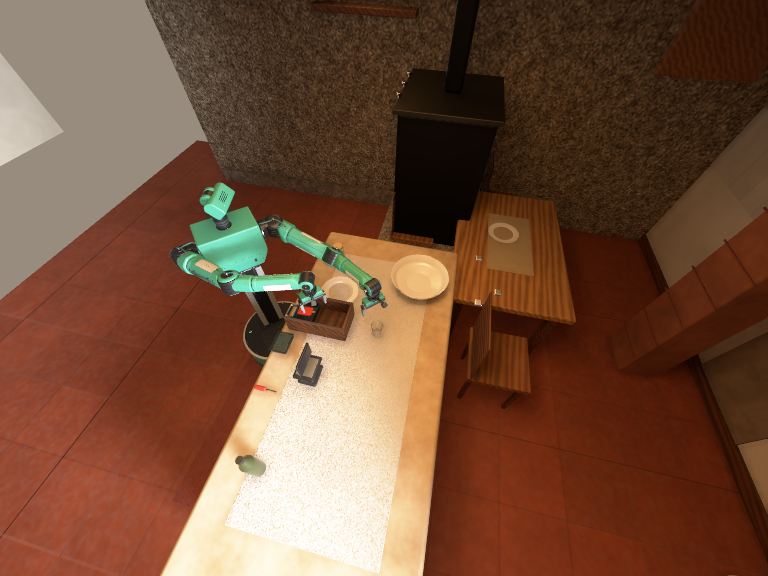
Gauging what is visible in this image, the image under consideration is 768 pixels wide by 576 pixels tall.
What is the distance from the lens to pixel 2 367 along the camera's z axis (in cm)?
264.7

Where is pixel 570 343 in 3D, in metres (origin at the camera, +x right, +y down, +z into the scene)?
(1.759, 0.523, 2.861)

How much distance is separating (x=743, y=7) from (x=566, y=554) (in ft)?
12.591

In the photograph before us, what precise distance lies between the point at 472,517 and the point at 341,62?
13.143ft

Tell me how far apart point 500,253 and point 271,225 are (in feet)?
5.834

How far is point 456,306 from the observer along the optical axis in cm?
238.0

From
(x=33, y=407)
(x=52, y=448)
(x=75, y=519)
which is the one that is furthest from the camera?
(x=33, y=407)

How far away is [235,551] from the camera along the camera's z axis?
1283 mm

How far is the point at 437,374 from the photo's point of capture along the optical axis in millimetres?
1768

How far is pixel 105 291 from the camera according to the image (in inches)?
124.36

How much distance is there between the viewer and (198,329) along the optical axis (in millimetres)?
2900

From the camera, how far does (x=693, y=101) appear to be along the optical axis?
2605mm

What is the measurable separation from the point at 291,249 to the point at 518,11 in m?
3.008

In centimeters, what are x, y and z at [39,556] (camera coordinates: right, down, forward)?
(-216.2, 168.5, 190.4)

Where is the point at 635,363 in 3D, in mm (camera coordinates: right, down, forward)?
(2111, 634, 2547)

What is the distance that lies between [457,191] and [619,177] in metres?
2.028

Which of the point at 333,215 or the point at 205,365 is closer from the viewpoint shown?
the point at 205,365

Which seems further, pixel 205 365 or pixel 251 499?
pixel 205 365

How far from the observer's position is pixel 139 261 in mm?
3418

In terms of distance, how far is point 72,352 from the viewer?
274.0 cm

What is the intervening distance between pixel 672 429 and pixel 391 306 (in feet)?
8.133

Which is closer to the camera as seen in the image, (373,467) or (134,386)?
(373,467)

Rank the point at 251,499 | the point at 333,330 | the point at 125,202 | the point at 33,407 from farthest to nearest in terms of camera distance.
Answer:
1. the point at 125,202
2. the point at 33,407
3. the point at 333,330
4. the point at 251,499
